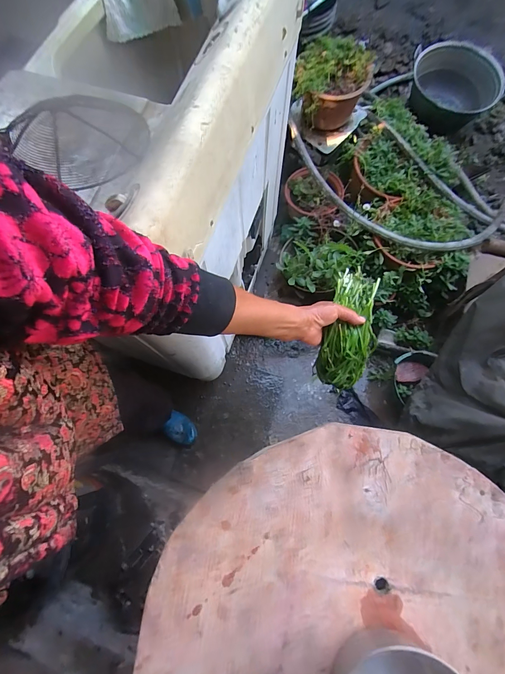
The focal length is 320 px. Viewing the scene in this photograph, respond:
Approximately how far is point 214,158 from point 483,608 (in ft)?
2.512

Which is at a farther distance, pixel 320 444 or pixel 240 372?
pixel 240 372

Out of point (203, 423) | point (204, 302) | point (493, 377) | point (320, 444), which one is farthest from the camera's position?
point (203, 423)

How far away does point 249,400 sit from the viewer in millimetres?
1225

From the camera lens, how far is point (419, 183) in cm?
120.4

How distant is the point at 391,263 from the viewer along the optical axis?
1.143 m

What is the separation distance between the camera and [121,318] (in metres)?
0.262

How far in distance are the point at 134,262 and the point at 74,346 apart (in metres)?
0.265

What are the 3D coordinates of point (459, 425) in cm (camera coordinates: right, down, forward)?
(54.9, 23.6, 83.5)

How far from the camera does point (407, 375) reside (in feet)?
3.733

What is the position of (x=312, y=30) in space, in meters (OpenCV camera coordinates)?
(0.222, -1.122, 1.156)

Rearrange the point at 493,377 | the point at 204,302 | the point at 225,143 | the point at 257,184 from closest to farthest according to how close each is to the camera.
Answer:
the point at 204,302 < the point at 225,143 < the point at 257,184 < the point at 493,377

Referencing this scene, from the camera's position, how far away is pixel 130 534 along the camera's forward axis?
0.983 meters

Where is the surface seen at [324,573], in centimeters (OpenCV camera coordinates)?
(11.1, 36.6, 48.7)

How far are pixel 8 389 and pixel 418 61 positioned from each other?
1.903 metres

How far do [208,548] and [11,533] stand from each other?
384mm

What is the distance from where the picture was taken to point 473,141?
146.0 centimetres

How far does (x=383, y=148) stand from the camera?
1187 millimetres

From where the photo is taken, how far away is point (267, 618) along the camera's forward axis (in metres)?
0.467

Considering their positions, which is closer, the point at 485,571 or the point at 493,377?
the point at 485,571

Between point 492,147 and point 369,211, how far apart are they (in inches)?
32.46

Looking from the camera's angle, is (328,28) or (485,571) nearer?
(485,571)

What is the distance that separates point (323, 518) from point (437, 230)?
1077mm
